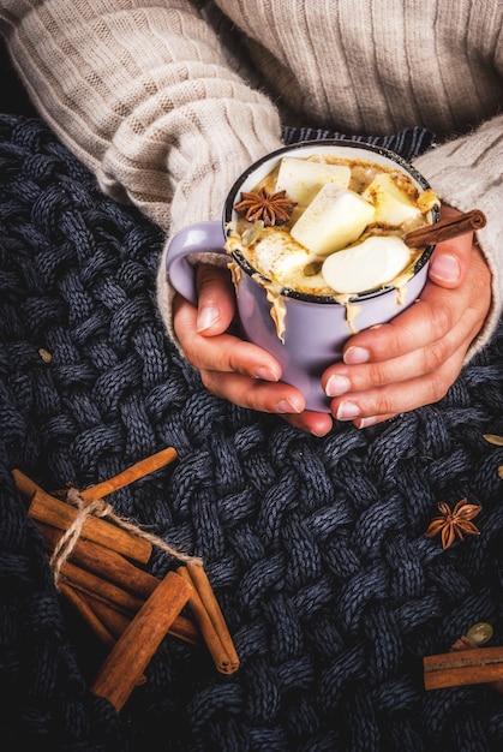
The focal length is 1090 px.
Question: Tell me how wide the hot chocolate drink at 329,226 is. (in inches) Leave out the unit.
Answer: 3.3

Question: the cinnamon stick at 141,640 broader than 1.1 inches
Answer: No

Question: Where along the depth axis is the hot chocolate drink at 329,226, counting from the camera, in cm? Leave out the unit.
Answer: 44.2

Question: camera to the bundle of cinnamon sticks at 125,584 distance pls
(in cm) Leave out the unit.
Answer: 49.2

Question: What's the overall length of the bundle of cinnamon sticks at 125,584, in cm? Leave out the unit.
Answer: 13.0

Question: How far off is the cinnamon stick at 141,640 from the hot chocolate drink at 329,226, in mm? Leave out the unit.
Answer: 192

